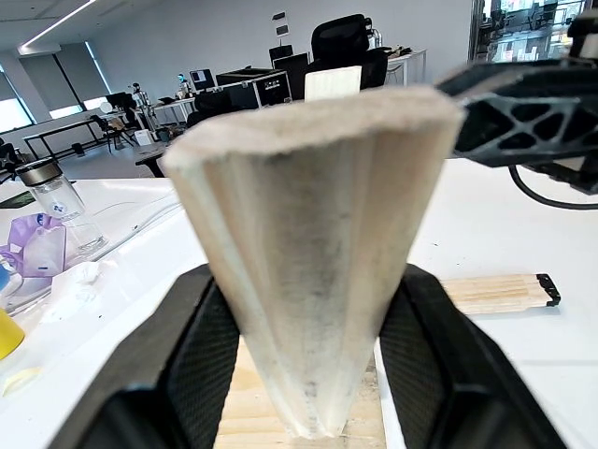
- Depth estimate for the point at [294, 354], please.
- Roughly 8.1 cm from the viewpoint.
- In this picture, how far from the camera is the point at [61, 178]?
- The point at [61, 178] sits about 49.6 cm away.
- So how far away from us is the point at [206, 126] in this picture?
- Maybe 5.2 cm.
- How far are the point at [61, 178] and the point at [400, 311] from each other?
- I'd say 63.5 cm.
